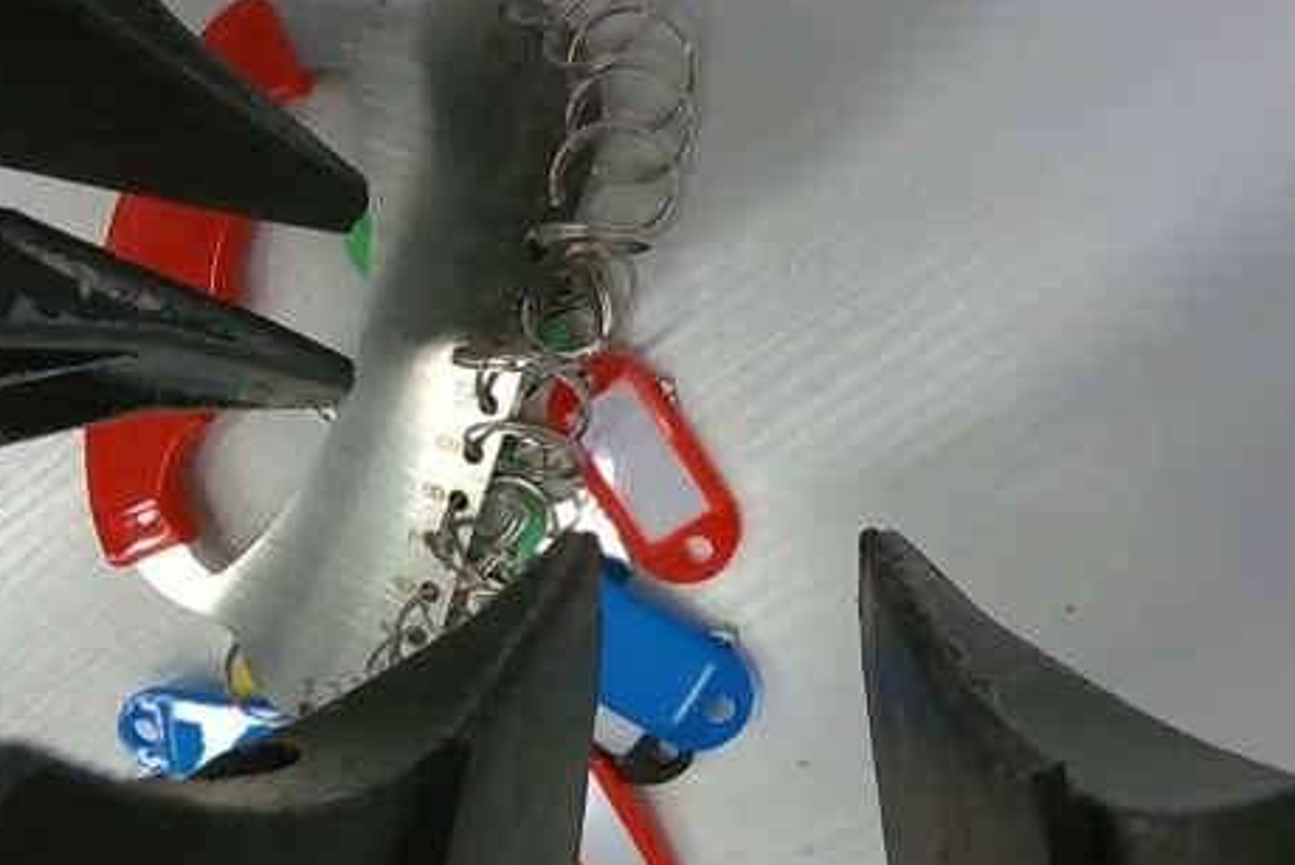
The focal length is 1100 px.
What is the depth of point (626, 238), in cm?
19.9
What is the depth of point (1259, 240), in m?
0.185
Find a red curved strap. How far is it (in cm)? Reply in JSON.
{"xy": [142, 452], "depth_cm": 21.9}
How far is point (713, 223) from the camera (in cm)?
19.8
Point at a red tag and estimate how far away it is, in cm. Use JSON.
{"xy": [654, 480], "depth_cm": 21.1}
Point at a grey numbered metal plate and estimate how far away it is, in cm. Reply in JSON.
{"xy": [460, 100], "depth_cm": 19.7}
